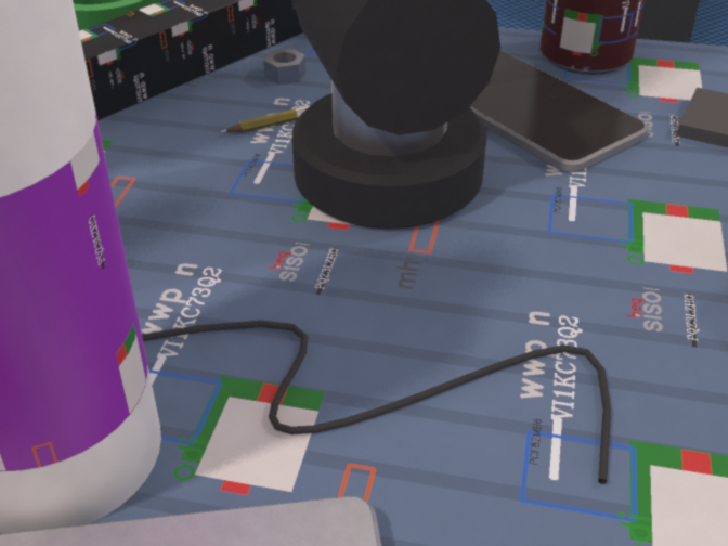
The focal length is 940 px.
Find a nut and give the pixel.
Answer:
(284, 66)

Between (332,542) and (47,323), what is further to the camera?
(332,542)

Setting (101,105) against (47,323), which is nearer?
(47,323)

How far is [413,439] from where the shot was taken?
1.317 ft

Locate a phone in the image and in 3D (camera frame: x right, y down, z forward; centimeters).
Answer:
(553, 117), at (12.0, -9.9, 59.6)

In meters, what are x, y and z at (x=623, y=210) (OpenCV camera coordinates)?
(0.146, -0.035, 0.532)

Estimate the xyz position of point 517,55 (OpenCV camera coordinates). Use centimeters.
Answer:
(11.1, -15.8, 68.1)

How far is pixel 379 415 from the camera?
16.17 inches

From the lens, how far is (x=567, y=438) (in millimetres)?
402

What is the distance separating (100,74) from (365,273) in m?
0.237

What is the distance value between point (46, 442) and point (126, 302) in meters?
0.057

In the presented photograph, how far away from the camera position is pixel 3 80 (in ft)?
0.834

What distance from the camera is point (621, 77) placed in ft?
2.149

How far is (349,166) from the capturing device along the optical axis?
504 millimetres

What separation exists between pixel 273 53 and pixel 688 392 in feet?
1.231

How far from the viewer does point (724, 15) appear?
7.425 ft

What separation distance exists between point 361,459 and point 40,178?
0.603 feet

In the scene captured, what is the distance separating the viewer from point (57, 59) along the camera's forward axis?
27.0 centimetres
